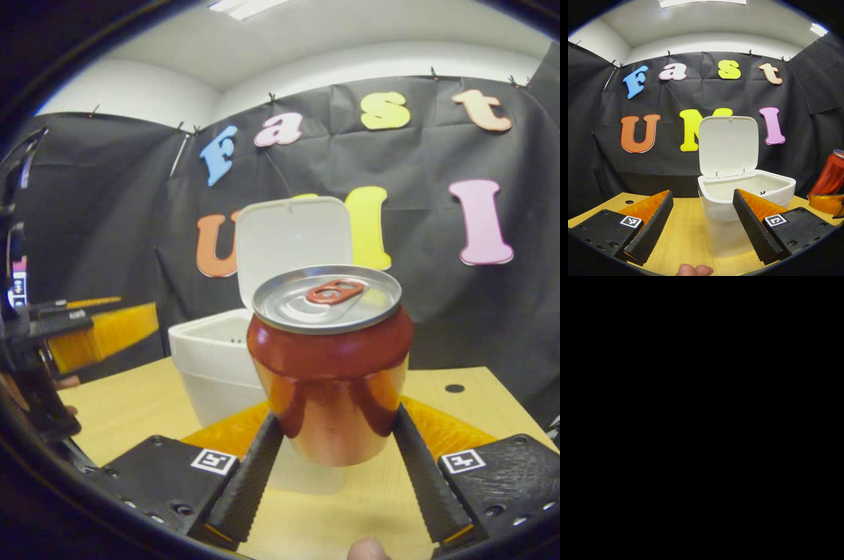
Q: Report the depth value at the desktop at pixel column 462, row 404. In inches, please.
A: 15.3
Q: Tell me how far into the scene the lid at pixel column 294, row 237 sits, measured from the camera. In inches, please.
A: 15.4
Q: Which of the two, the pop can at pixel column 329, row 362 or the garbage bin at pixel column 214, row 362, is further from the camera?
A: garbage bin
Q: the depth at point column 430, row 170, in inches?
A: 23.8
